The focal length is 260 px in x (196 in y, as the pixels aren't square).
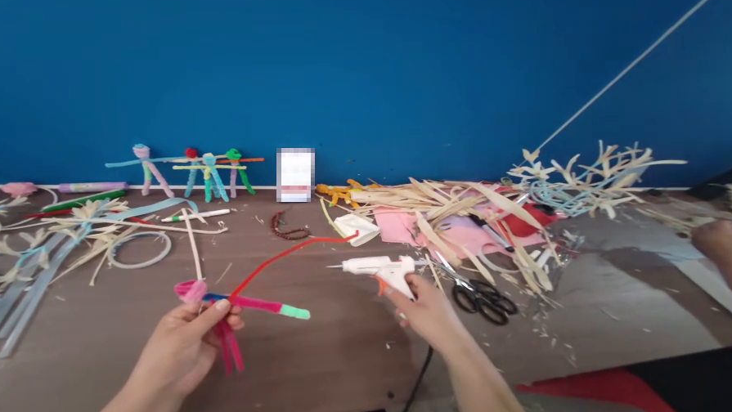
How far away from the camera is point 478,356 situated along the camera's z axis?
319 millimetres

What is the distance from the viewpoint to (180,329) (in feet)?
0.75

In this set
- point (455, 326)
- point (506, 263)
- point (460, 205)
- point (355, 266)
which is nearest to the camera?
point (455, 326)

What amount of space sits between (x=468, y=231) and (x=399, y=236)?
0.16m

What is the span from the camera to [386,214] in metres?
0.61

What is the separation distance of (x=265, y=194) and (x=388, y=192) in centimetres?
28.6

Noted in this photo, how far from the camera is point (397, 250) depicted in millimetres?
537

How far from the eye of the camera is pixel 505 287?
53.2 cm

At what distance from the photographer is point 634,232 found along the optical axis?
2.574ft

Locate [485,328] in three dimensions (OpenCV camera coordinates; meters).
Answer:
(0.176, 0.248, 0.462)

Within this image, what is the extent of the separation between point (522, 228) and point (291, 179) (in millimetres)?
525

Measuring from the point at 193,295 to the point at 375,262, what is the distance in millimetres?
243

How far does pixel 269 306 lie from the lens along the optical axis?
10.28 inches

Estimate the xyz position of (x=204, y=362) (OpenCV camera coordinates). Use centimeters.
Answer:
(-15.8, 20.4, 24.7)

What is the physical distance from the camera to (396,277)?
1.285ft

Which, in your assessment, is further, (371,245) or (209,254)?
(371,245)

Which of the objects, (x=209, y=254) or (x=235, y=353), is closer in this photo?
(x=235, y=353)

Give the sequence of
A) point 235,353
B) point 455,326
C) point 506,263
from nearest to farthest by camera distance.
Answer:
point 235,353
point 455,326
point 506,263

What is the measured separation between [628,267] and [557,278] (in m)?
0.21

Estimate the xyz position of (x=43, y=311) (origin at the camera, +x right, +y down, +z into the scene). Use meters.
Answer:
(-0.408, 0.182, 0.279)

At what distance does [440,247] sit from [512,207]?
0.711 ft

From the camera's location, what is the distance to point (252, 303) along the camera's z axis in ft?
0.85

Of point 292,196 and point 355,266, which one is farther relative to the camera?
point 292,196
